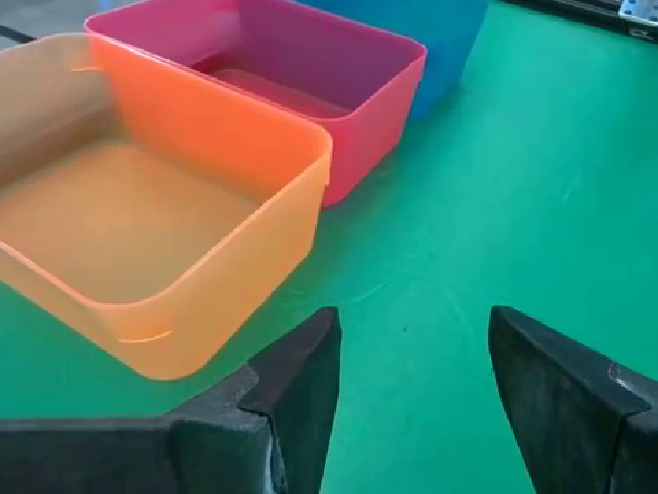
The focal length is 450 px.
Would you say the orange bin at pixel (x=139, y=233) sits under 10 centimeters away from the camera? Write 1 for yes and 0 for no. 0
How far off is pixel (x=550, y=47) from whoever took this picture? About 48.4 centimeters
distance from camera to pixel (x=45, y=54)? About 25.8 centimeters
